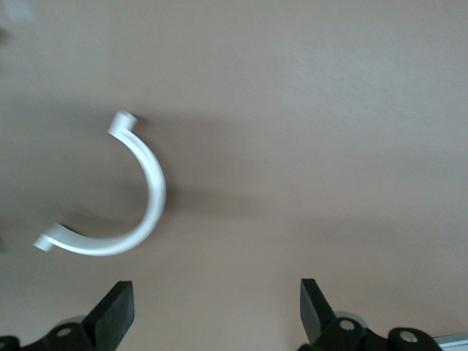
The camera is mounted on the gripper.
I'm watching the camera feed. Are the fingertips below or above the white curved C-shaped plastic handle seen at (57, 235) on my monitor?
below
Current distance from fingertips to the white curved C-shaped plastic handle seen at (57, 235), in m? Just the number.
0.27
